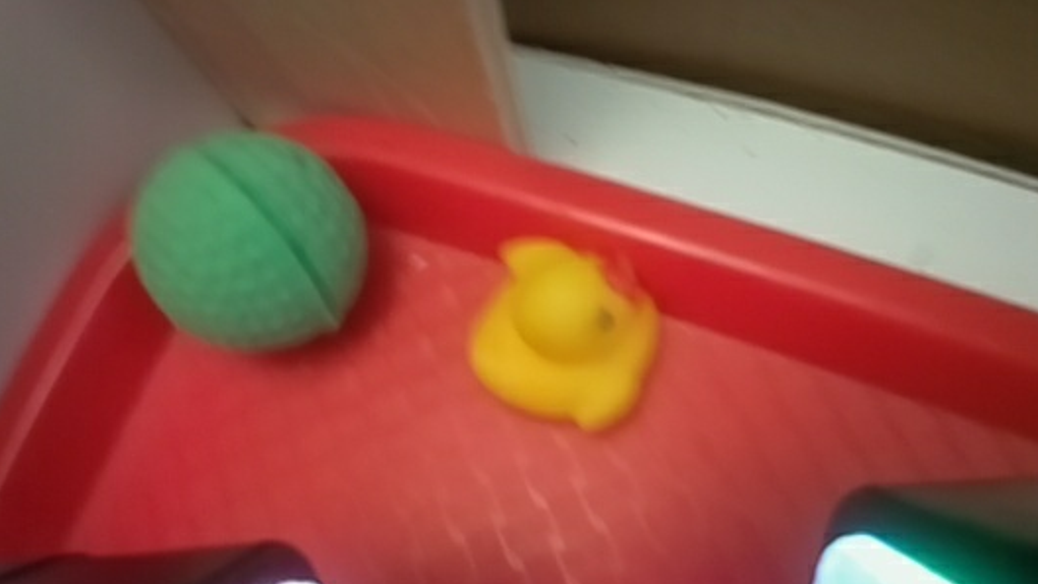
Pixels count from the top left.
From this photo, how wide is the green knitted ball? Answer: About 4.0 cm.
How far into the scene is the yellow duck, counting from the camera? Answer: About 10.6 cm.
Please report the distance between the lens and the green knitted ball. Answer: About 10.5 cm.
